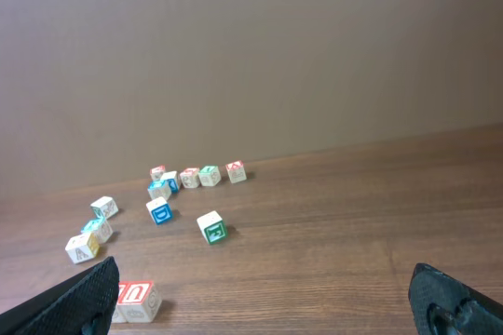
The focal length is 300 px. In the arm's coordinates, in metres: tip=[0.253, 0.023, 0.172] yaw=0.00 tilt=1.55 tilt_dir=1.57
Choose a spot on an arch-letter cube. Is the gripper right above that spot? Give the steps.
Arch-letter cube: at (82, 247)
Where the gripper would land: below the image
Gap right in the image ≈ -0.306 m
Gap up in the image ≈ 0.272 m
Image right, in the arm's axes = (cos(yaw), sin(yaw)) = (cos(0.00), sin(0.00)) = (1.000, 0.000)
Image up, in the arm's axes = (-sin(yaw), cos(yaw)) = (0.000, 1.000)
Move = gap right × image right + gap up × image up = -0.306 × (1.000, 0.000) + 0.272 × (0.000, 1.000) = (-0.306, 0.272) m
Goal = tip + move = (0.253, 0.023) + (-0.306, 0.272) = (-0.053, 0.295) m
Length of the move = √((-0.306)² + 0.272²) = 0.409 m
Lined up (within 0.02 m)? 0.409 ≥ 0.02, so no
